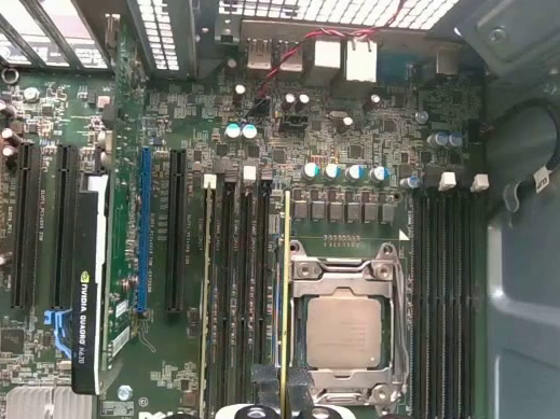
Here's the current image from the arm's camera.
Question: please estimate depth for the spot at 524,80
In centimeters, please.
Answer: 23.0 cm

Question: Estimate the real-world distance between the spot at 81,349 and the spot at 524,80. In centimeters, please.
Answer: 24.8 cm

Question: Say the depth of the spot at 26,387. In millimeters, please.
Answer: 218 mm

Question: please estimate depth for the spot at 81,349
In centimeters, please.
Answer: 16.2 cm

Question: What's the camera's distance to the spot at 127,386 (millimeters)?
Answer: 228 mm

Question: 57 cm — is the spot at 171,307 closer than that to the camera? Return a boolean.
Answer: True

